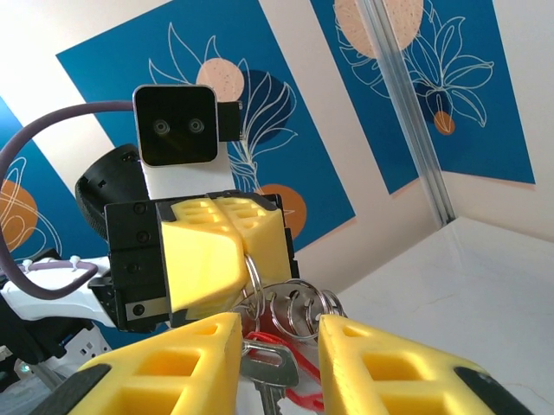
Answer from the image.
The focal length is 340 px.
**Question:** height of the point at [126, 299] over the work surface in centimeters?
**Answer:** 44.5

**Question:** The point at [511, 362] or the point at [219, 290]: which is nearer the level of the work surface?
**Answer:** point at [511, 362]

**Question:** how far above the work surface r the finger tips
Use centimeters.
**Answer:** 44.7

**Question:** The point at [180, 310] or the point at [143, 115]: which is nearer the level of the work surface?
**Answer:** point at [180, 310]

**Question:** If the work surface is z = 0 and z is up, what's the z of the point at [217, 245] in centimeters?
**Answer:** 46.7

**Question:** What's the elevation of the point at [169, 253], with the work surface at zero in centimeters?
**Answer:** 46.9

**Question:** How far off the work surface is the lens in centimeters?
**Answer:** 50.4

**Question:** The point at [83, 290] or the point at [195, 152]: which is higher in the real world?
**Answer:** point at [195, 152]

